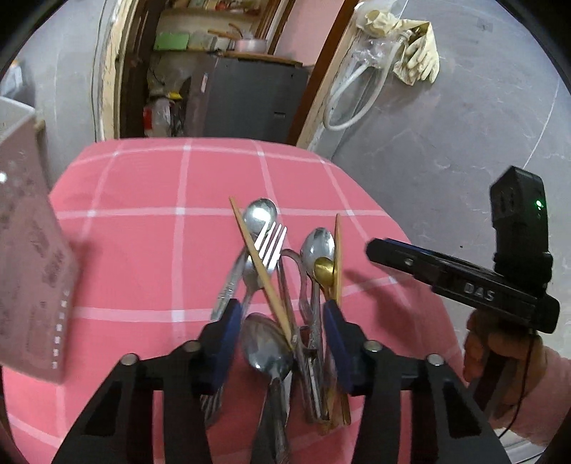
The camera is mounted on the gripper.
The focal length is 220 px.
Operator: the depth at the small gold spoon? Reply in plain English.
Robot: Roughly 19.1 cm.
Operator: Give the pixel coordinates of a pink checked tablecloth.
Robot: (143, 221)
